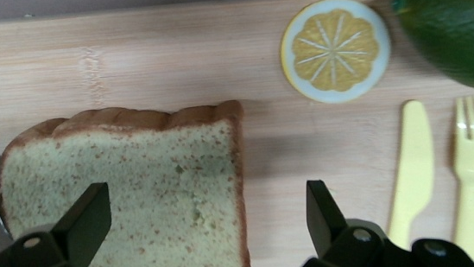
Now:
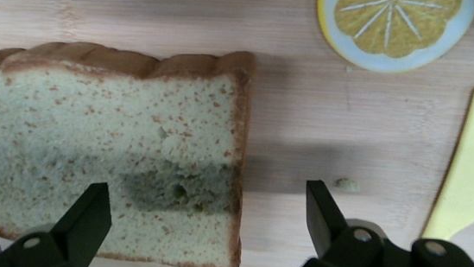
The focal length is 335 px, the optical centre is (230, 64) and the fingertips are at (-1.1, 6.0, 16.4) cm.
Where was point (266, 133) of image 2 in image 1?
[257, 159]
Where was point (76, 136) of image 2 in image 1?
[112, 181]
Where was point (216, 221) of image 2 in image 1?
[227, 235]
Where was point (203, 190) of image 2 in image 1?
[214, 211]
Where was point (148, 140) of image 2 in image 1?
[168, 176]
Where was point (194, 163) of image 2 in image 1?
[206, 190]
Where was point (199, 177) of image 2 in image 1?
[210, 200]
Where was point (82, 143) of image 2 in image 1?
[117, 186]
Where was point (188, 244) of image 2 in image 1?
[207, 259]
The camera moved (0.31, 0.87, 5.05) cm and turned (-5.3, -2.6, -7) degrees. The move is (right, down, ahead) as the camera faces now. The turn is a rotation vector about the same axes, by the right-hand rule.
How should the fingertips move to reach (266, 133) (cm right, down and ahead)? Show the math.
Same point in image 1: (257, 159)
Lens distortion: small
Corrected for the turn = (257, 159) rotated by (5.3, 2.6, 7) degrees = (262, 130)
Shift in x = 262 − 266 = -4 px, too small to triangulate
Estimated depth ≈ 15.7 cm
Right of the camera = (x − centre x) × depth ÷ focal length = (266 − 230) × 15.7 ÷ 335 = 1.7 cm
Down from the camera = (y − centre y) × depth ÷ focal length = (133 − 64) × 15.7 ÷ 335 = 3.2 cm
From the fingertips = (right, down, depth) − fingertips = (1.7, 3.2, 15.7) − (-1.1, 6.0, 16.4) = (2.8, -2.8, -0.7) cm
Would the fingertips close on that exact spot? no
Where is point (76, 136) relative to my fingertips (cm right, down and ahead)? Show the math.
Same point in image 1: (112, 181)
Lens distortion: small
Corrected for the turn = (112, 181) rotated by (5.3, 2.6, 7) degrees = (121, 132)
Shift in x = 121 − 76 = 45 px
Pixels from centre = 121 − 230 = -109 px
Depth = (focal length × move right − pixels from centre × move ahead) ÷ shift = (335 × 0.31 − (-109) × 5.05) ÷ 45 = (103.85 − (-550.45)) ÷ 45 = 654.3 ÷ 45 = 14.5 cm
Right of the camera = (x − centre x) × depth ÷ focal length = (76 − 230) × 14.5 ÷ 335 = -6.7 cm
Down from the camera = (y − centre y) × depth ÷ focal length = (136 − 64) × 14.5 ÷ 335 = 3.1 cm
From the fingertips = (right, down, depth) − fingertips = (-6.7, 3.1, 14.5) − (-1.1, 6.0, 16.4) = (-5.6, -2.9, -1.9) cm
Would the fingertips close on that exact spot? no
